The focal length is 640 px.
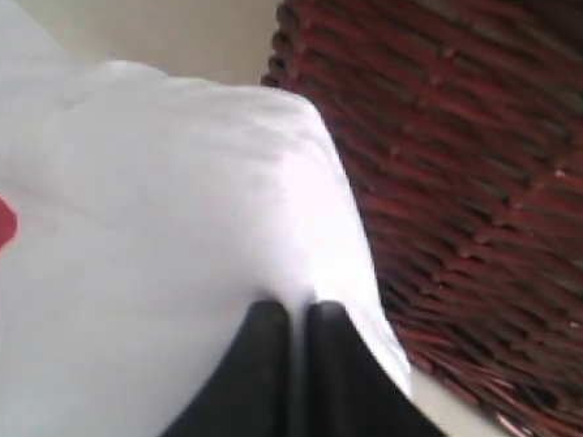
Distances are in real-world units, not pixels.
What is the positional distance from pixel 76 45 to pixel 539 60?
0.957ft

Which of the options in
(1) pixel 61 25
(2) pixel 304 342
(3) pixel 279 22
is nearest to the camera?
(2) pixel 304 342

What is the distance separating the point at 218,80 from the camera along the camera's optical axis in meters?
0.39

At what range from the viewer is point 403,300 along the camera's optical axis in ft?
0.96

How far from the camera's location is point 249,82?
1.305ft

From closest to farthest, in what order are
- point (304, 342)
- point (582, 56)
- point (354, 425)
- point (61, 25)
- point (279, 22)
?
1. point (354, 425)
2. point (304, 342)
3. point (582, 56)
4. point (279, 22)
5. point (61, 25)

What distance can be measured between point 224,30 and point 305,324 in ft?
1.12

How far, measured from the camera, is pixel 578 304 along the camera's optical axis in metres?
0.23

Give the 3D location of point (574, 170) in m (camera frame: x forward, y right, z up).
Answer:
(0.188, 0.082, 0.014)

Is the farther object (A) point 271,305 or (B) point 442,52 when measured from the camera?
(B) point 442,52

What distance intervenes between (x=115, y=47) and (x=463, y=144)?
25.4 centimetres

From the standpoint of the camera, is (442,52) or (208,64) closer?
(442,52)

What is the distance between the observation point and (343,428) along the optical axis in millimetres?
78

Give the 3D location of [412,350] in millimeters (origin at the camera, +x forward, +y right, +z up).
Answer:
(315, 58, -63)

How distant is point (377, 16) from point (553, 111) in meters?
0.06

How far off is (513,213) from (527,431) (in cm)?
14.6

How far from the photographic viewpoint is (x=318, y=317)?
0.357 feet

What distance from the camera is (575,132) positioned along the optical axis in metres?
0.18

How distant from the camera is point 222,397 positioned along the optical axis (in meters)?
0.09

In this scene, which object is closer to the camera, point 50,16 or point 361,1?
point 361,1

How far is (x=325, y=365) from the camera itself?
0.307ft

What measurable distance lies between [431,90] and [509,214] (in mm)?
49

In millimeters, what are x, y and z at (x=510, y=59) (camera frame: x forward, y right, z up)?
(178, 61, 45)
